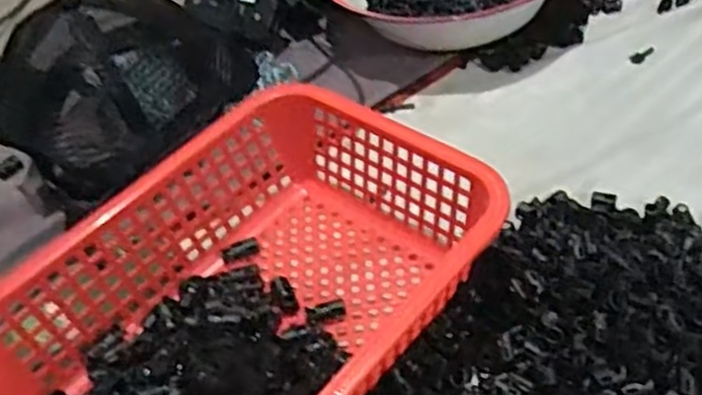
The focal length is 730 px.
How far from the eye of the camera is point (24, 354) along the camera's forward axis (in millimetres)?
470

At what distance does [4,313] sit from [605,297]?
0.357 m

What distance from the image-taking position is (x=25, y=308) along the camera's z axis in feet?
1.528

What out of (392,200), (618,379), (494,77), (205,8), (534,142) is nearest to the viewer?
(618,379)

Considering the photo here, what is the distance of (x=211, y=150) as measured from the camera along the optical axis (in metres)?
0.529

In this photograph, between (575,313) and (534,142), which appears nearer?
(575,313)

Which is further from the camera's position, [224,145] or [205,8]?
[205,8]

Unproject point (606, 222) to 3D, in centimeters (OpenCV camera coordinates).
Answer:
(18.6, 1.8, 51.0)

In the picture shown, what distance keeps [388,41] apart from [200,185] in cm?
26.6

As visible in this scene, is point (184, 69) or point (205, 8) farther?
point (205, 8)

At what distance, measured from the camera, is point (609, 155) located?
578 millimetres

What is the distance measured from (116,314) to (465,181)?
9.75 inches

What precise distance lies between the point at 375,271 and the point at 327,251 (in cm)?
4.1

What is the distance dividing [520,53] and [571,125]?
109 millimetres

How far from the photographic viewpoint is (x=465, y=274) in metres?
0.483

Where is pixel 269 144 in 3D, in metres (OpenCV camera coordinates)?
(-0.058, -0.039, 0.556)

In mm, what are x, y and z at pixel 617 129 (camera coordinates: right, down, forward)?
(228, -58, 600)

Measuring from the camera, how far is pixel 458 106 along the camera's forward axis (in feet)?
2.129

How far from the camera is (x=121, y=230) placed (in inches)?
19.48

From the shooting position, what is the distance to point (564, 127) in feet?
1.997

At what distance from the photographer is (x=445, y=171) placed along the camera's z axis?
484 millimetres

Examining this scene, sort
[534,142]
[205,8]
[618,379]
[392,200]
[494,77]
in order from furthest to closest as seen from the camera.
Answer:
[205,8] → [494,77] → [534,142] → [392,200] → [618,379]

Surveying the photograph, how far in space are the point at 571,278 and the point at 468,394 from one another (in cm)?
9.7
